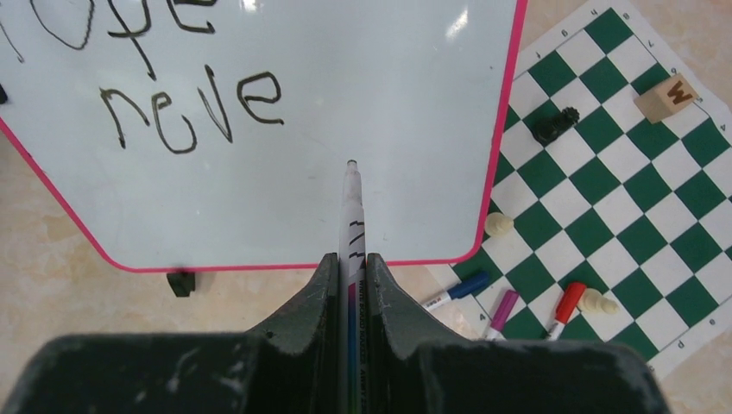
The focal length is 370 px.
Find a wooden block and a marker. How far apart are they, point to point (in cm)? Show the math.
Wooden block: pixel (672, 95), depth ≈ 34.6 cm
Marker: pixel (575, 289), depth ≈ 35.2 cm
Gap across the image ≈ 20.3 cm
Depth gap = 35.2 - 34.6 = 0.6 cm
Straight-line distance = √(gap across the image² + depth gap²) = √(20.3² + 0.6²) = 20.3 cm
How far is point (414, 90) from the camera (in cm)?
24.0
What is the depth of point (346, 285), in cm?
10.4
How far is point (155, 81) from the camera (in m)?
0.237
